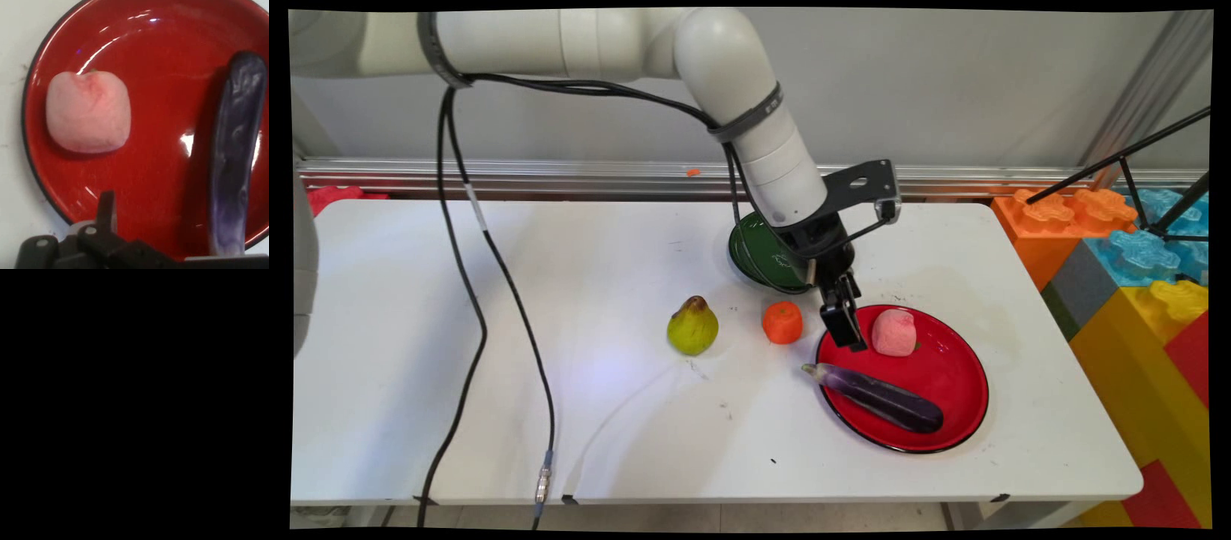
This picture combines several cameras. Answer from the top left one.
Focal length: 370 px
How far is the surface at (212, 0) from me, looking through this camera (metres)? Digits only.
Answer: 0.338
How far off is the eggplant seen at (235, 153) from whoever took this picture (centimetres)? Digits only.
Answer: 28.7
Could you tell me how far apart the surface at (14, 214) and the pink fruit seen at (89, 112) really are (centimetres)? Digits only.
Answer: 11.5
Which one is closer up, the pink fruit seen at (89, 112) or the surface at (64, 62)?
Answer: pink fruit seen at (89, 112)
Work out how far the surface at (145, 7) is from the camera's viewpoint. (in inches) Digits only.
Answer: 13.5
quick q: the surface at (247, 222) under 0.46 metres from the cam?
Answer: yes
